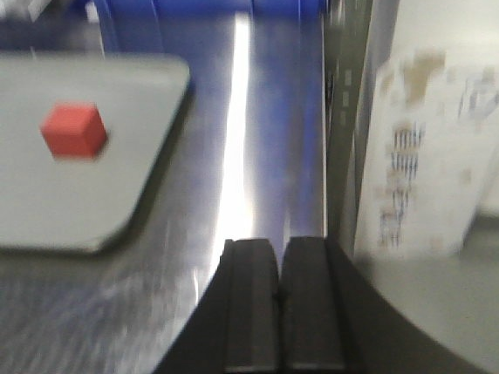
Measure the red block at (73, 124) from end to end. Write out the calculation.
True size ≈ 4.4 cm
Opposite edges: (73, 104), (73, 156)
Size in pixels = 156 − 104 = 52 px
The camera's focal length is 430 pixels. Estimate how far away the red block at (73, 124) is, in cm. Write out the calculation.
Distance from the camera = focal length × true size / size in pixels = 430 × 4.4 / 52 = 36.4 cm
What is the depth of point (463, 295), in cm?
106.9
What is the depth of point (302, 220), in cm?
32.2
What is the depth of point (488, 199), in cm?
110.3
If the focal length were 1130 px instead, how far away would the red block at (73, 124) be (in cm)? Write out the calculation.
Distance from the camera = focal length × true size / size in pixels = 1130 × 4.4 / 52 = 95.6 cm
